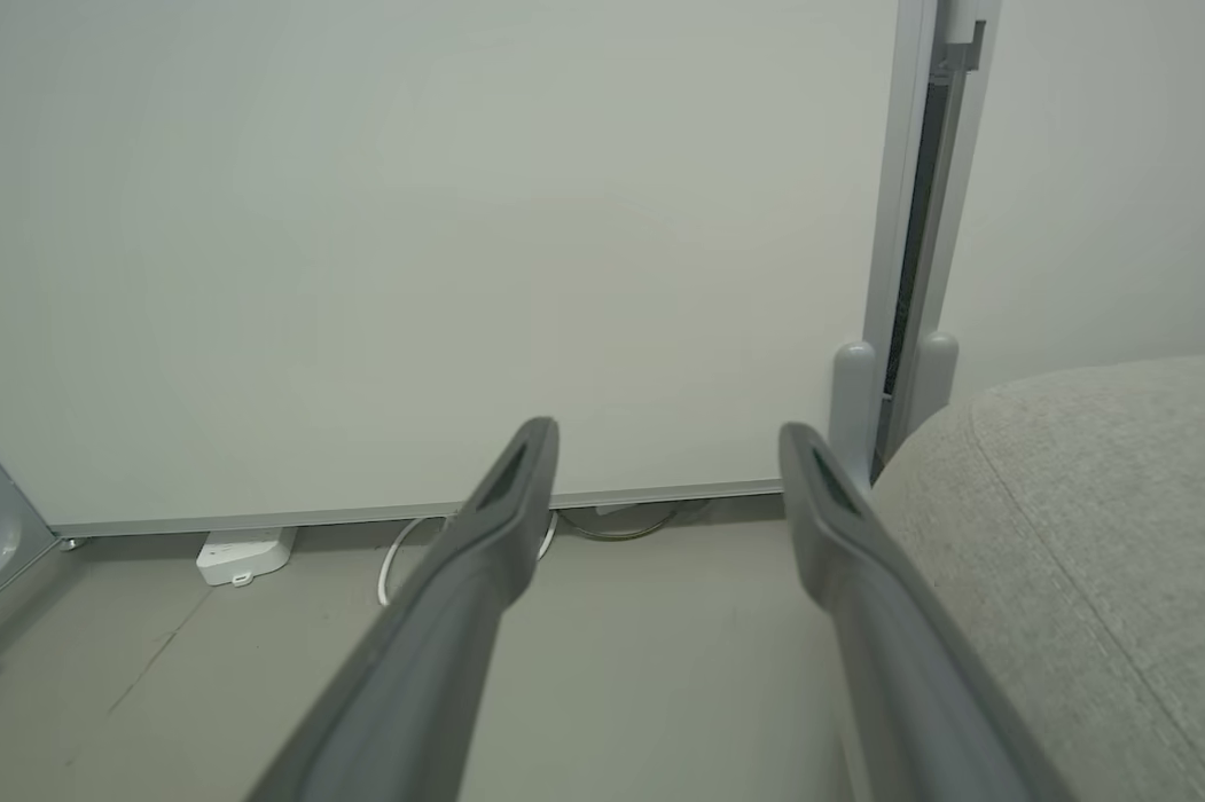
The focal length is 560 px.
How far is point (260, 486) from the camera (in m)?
0.604
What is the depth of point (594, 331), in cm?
52.3
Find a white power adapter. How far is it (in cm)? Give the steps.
Position in the image: (242, 557)
Edges: (196, 560), (290, 554)
Apparent span = √((290 - 196)² + (560 - 554)²) = 94 px
Physical span ≈ 10.4 cm
Distance from the camera = focal length · physical span / apparent span = 560 · 10.4 / 94 = 62.0 cm
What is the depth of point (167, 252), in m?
0.469
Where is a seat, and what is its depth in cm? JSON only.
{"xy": [1182, 551], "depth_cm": 17.0}
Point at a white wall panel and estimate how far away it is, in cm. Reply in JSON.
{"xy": [403, 228], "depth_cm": 46.8}
